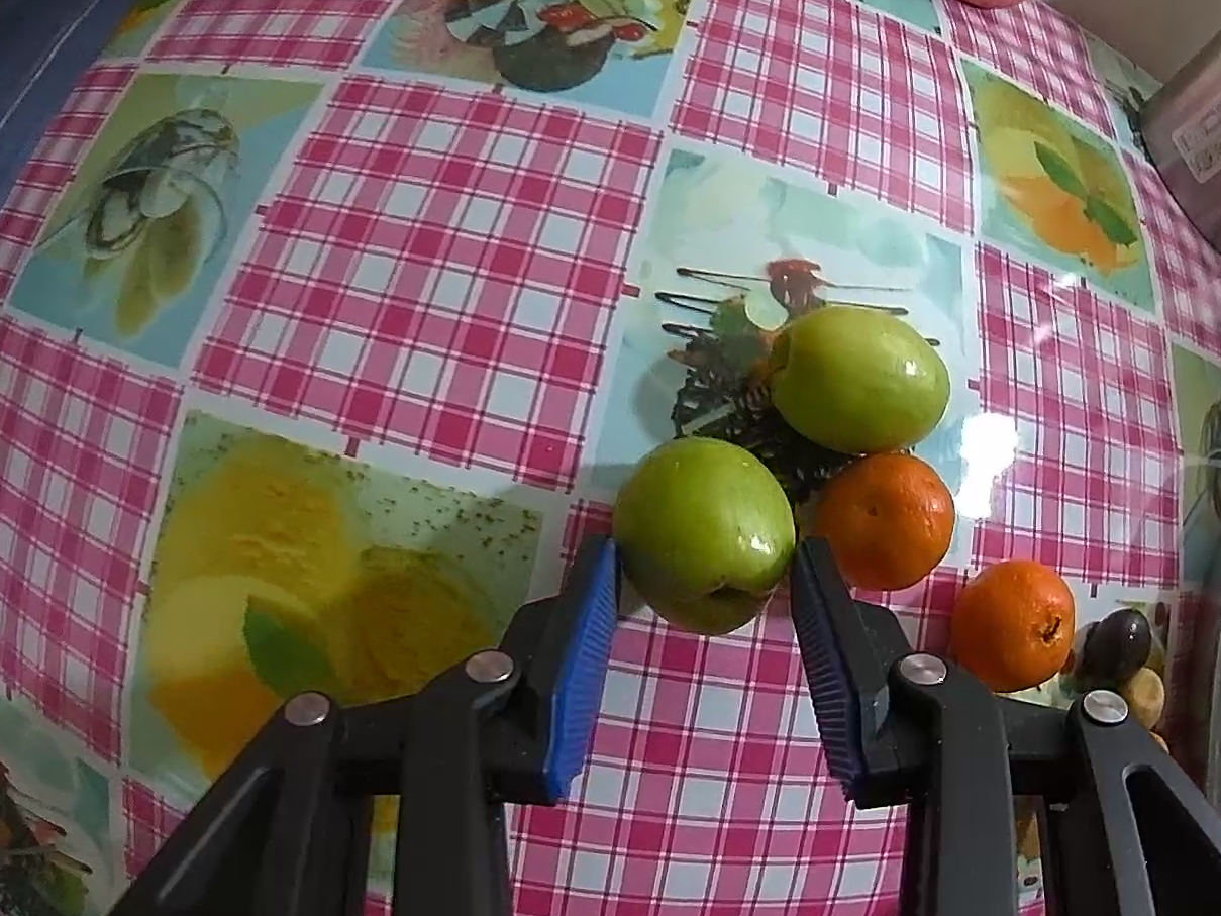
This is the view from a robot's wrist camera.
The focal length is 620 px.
<question>From this photo, how wide is the green fruit? [centimeters] Digits only.</question>
<answer>3.7</answer>
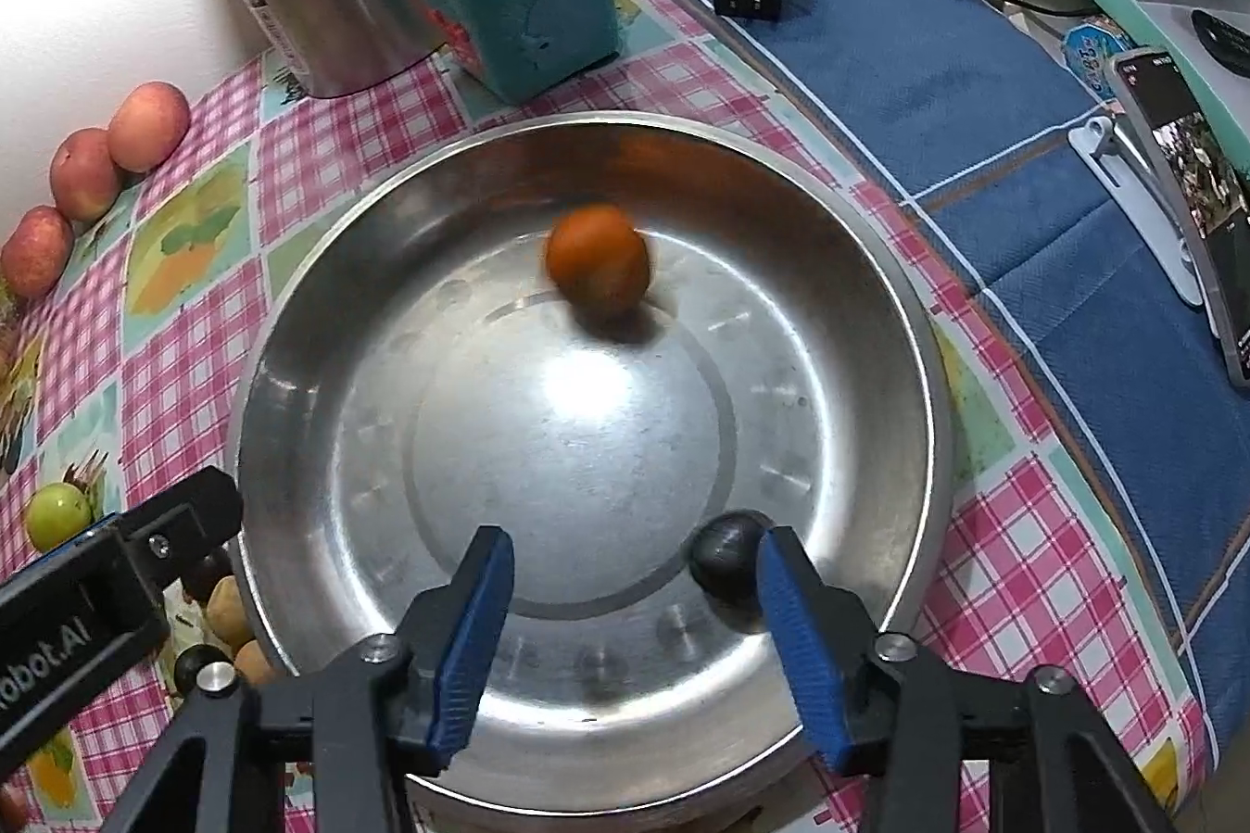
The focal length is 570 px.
<question>From this photo, how wide is the blurred round orange tangerine? [centimeters] Digits only.</question>
<answer>3.5</answer>
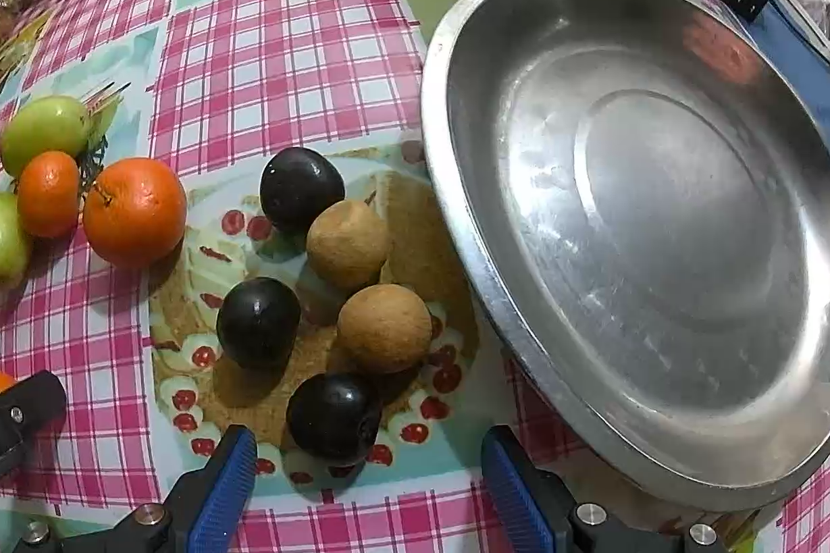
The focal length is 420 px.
<question>From this photo, how wide is the dark plum? [centimeters] Digits only.</question>
<answer>2.7</answer>
